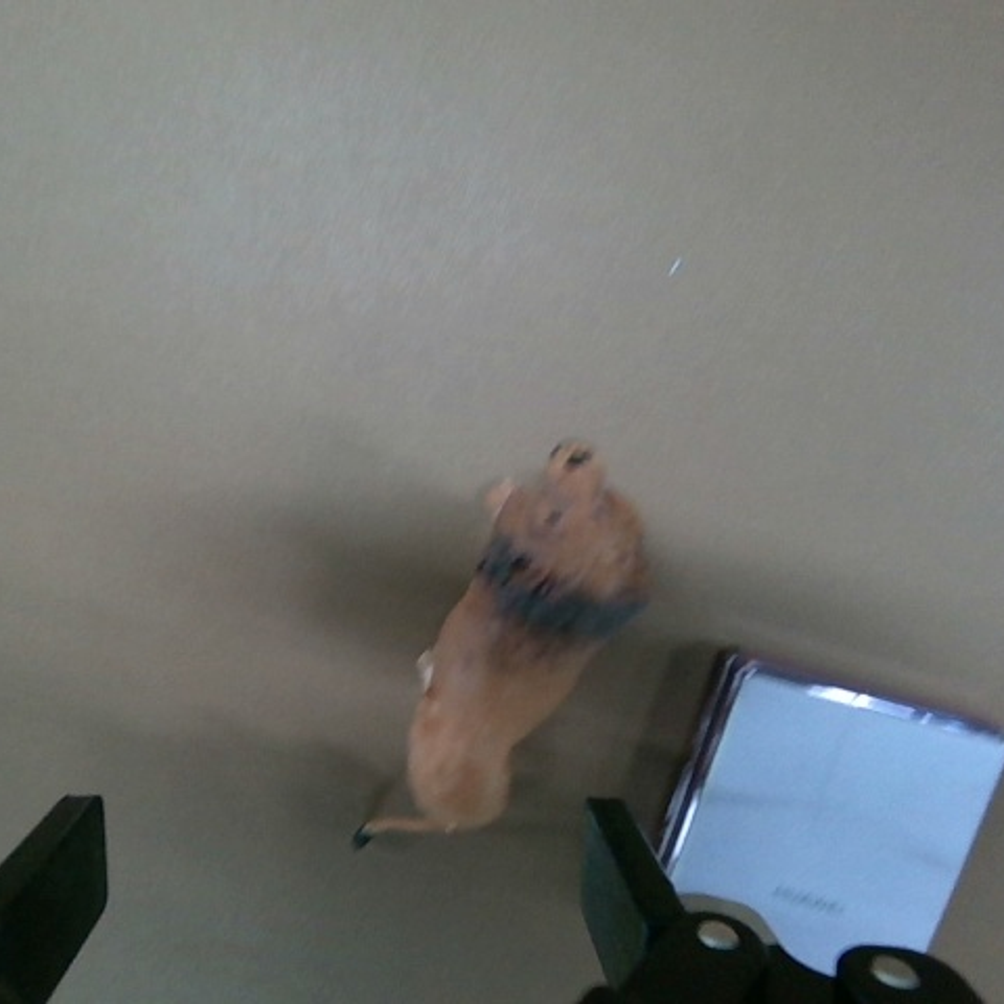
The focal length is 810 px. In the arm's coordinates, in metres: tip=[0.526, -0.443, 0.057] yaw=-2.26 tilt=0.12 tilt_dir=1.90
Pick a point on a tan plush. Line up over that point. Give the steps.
Tan plush: pixel (561, 576)
Going straight down, the gripper lands at: (375, 687)
Error right in the image ≈ 0.042 m
Error up in the image ≈ 0.050 m
Image right, in the arm's axes = (cos(yaw), sin(yaw)) = (cos(-2.26), sin(-2.26)) = (-0.636, -0.772)
Image up, in the arm's axes = (-sin(yaw), cos(yaw)) = (0.772, -0.636)
Move = error right · image right + error up · image up = 0.042 · (-0.636, -0.772) + 0.050 · (0.772, -0.636) = (0.012, -0.064) m
New position = tip + move = (0.526, -0.443) + (0.012, -0.064) = (0.538, -0.507) m
Length of the move = √(0.012² + (-0.064)²) = 0.065 m
Already lined up (within 0.02 m)? 0.065 ≥ 0.02, so no
